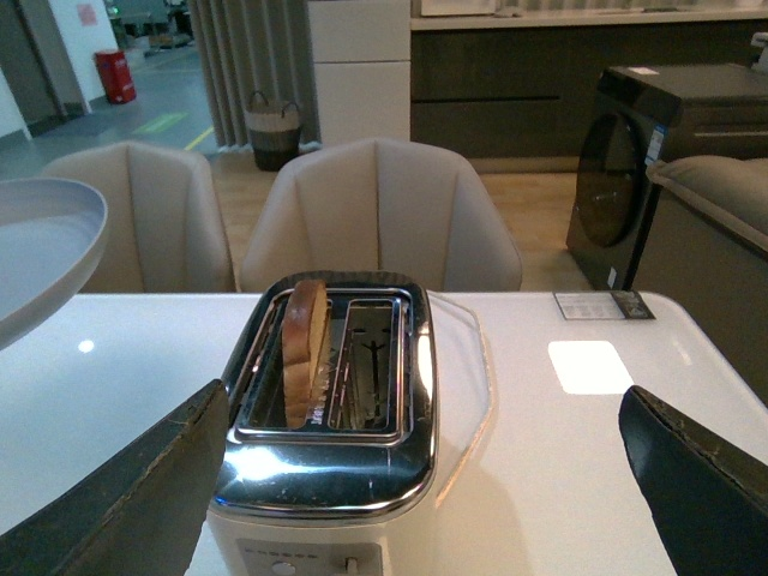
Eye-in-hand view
1. the 3d offset from hand to the toaster near 329,497 in hand frame
I need it in centimeters.
left 3.9 / down 16.0 / forward 9.6
2. need to line the fingers up with the plate near 52,216, which way, left or right?
left
3. Looking down from my wrist, is the bread near 305,321 off to my left? True or false?
True.
4. In gripper-forward terms, how far away is the bread near 305,321 from the tips in centimeters? Just the number.
20.2
